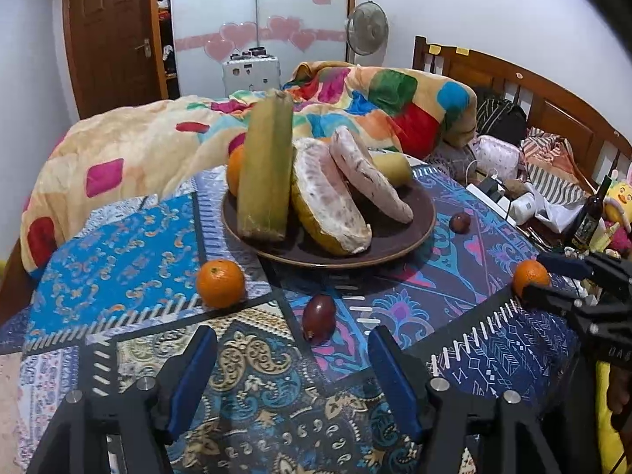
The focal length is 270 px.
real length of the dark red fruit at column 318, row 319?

Roughly 3.1 cm

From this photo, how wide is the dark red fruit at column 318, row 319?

Roughly 2.1 cm

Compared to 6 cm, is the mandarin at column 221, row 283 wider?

No

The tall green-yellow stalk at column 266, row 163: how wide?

Roughly 3.4 cm

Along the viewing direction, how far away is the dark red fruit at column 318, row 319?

Roughly 15.2 cm

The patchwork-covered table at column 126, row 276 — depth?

Roughly 20.1 cm

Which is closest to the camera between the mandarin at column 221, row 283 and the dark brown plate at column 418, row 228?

The mandarin

